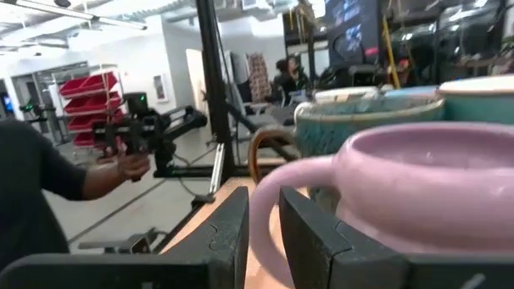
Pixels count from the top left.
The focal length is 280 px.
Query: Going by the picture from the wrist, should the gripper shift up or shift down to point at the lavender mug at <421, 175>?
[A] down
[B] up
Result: [B]
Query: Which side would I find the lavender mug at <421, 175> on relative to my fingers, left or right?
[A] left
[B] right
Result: [B]
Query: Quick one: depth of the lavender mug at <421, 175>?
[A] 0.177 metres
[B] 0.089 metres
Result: [B]
